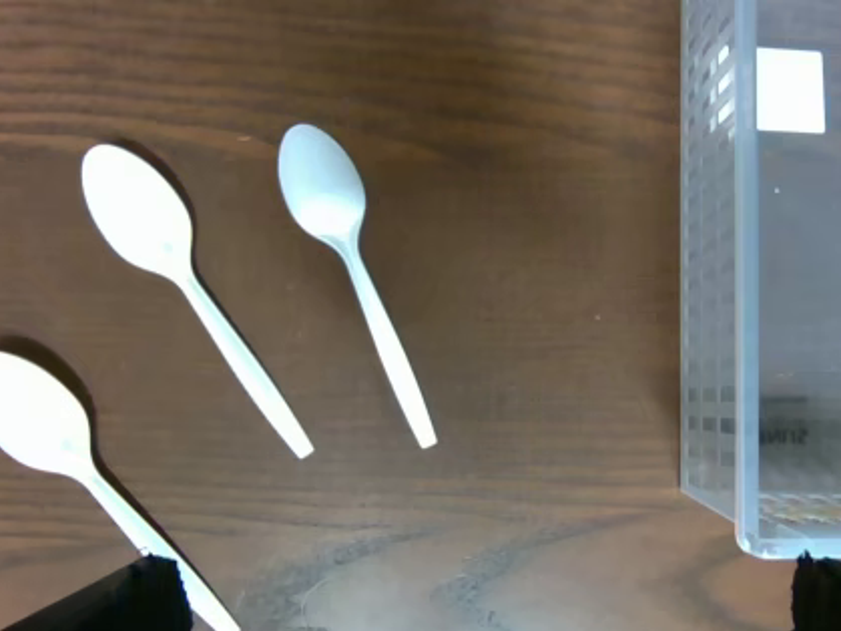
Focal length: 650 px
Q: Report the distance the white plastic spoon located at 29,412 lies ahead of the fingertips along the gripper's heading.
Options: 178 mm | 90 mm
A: 178 mm
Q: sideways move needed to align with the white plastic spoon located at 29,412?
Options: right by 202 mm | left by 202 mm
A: left by 202 mm
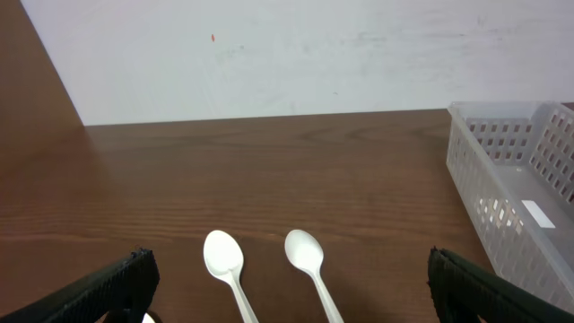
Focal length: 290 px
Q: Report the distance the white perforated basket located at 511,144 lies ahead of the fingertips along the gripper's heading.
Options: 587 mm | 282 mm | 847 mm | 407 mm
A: 282 mm
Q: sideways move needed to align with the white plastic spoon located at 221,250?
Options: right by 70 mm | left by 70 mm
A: left by 70 mm
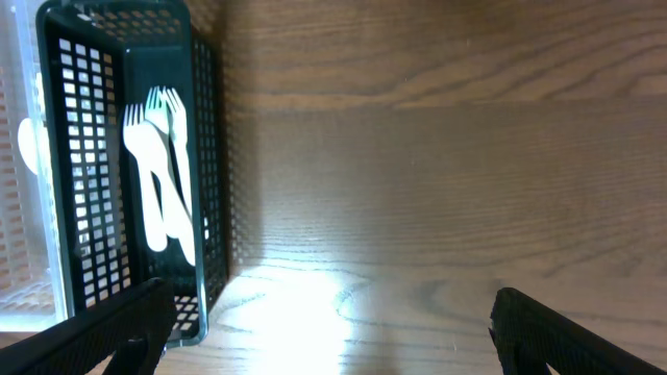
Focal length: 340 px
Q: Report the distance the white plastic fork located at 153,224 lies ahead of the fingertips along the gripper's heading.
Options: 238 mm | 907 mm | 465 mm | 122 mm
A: 238 mm
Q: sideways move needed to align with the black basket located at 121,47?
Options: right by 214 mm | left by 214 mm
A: left by 214 mm
